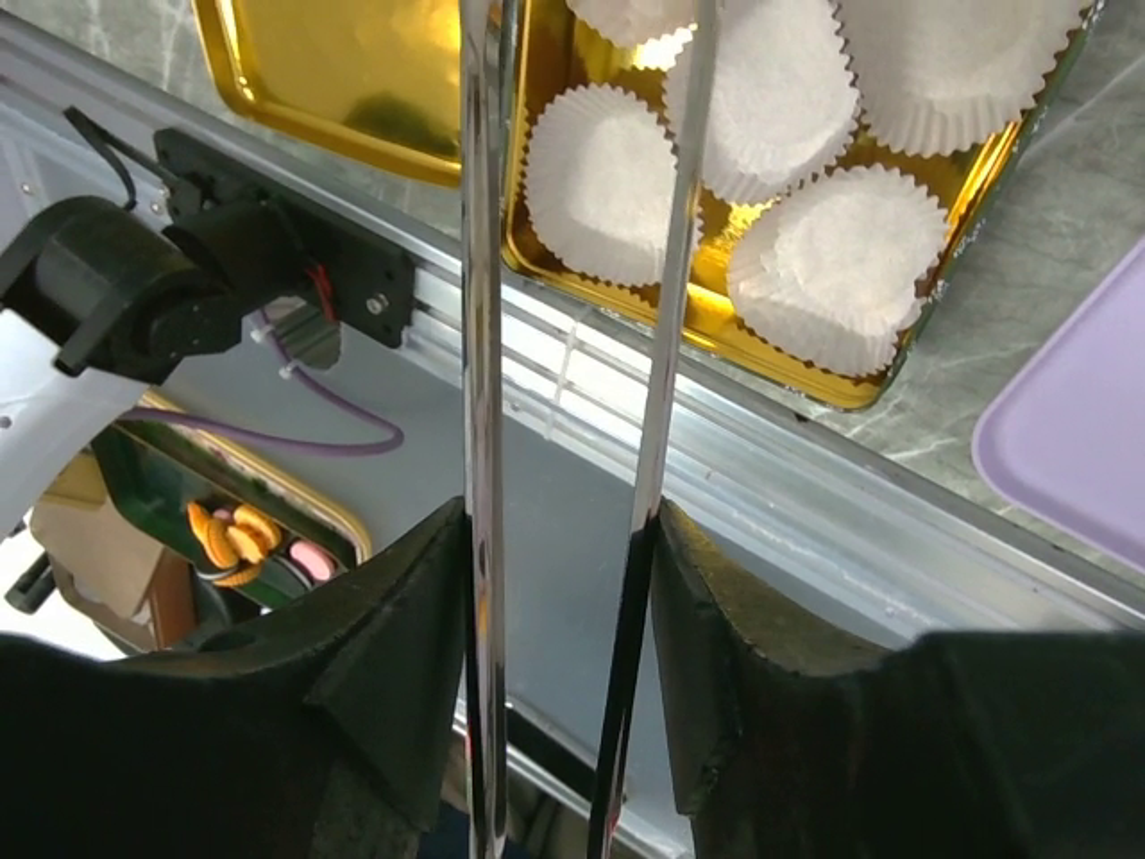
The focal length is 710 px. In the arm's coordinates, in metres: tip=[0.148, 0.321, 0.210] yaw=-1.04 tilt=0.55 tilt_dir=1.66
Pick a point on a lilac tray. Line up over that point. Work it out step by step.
Lilac tray: at (1060, 439)
Going straight down, the gripper lands at: (803, 226)
Offset right in the image ≈ 0.116 m
Offset up in the image ≈ -0.074 m
Image right, in the arm's axes = (cos(yaw), sin(yaw)) = (cos(-1.04), sin(-1.04)) = (0.506, -0.862)
Image up, in the arm's axes = (-sin(yaw), cos(yaw)) = (0.862, 0.506)
Move = offset right * image right + offset up * image up = 0.116 * (0.506, -0.862) + (-0.074) * (0.862, 0.506) = (-0.005, -0.137) m
Goal = tip + move = (0.148, 0.321) + (-0.005, -0.137) = (0.143, 0.184) m
Length of the move = sqrt((-0.005)^2 + (-0.137)^2) = 0.137 m
Lined up before moving (within 0.02 m)? 0.137 >= 0.02, so no
